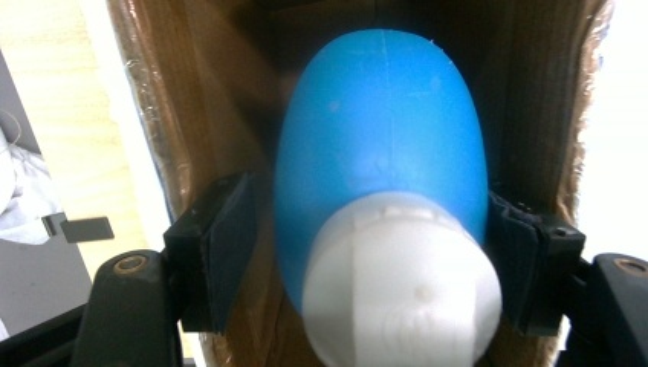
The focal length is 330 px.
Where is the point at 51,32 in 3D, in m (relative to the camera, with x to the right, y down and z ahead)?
(-0.199, -0.110, 0.240)

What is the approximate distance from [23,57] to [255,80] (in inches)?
8.50

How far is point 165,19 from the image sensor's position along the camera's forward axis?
80mm

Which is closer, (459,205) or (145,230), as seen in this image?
(459,205)

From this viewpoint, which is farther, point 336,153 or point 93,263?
point 93,263

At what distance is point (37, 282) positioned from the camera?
1.063 meters

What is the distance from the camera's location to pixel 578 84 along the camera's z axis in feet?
0.227

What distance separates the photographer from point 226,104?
0.119 metres

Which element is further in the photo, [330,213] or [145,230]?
[145,230]

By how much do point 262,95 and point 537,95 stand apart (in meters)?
0.124

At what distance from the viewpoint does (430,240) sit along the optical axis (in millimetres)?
57

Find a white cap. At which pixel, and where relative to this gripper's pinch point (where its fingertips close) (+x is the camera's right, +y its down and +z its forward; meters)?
(401, 282), offset (0.003, 0.008, -0.060)

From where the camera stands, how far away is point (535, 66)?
0.082m

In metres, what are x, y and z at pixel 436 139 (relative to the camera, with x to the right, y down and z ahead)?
(0.024, -0.010, 0.072)

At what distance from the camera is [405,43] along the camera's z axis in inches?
3.11

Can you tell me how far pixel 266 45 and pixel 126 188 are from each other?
0.586 ft

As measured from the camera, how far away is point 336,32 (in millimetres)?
213

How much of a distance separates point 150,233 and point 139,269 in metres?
0.243
